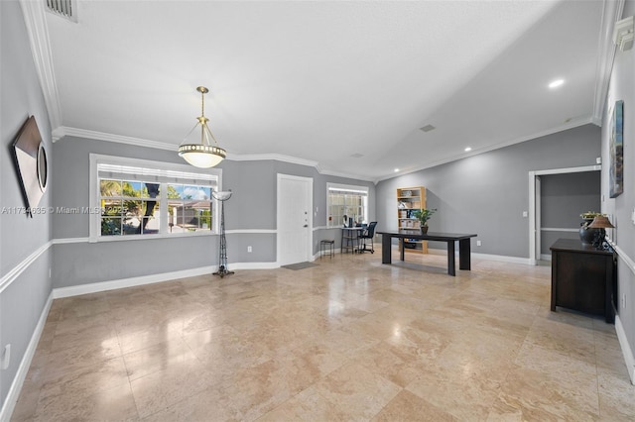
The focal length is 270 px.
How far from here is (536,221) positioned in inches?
241

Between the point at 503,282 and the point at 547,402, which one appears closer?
the point at 547,402

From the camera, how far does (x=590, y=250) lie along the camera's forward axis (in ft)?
9.93

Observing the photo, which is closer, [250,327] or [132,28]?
[132,28]

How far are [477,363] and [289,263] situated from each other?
4386 millimetres

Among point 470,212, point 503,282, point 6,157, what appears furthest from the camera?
point 470,212

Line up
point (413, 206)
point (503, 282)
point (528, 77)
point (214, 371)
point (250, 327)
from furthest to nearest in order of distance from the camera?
point (413, 206), point (503, 282), point (528, 77), point (250, 327), point (214, 371)

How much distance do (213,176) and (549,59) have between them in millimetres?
5406

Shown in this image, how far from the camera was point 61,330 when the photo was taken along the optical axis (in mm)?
2809

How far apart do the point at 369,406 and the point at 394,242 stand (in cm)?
797

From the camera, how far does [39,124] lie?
263 cm

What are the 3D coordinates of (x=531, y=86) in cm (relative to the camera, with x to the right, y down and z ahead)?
(302, -176, 385)

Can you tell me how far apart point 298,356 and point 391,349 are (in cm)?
82

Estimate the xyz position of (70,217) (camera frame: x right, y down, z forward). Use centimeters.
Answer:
(-363, 10, 401)

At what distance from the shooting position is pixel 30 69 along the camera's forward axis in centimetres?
224

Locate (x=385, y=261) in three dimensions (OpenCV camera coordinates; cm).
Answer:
(157, 116, 627)

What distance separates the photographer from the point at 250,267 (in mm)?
5723

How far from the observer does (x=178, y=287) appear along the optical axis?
4.35m

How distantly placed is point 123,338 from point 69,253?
229 cm

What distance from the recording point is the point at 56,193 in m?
3.88

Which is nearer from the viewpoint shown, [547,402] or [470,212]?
[547,402]

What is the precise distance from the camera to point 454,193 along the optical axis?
7.40 metres

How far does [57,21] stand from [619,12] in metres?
4.64
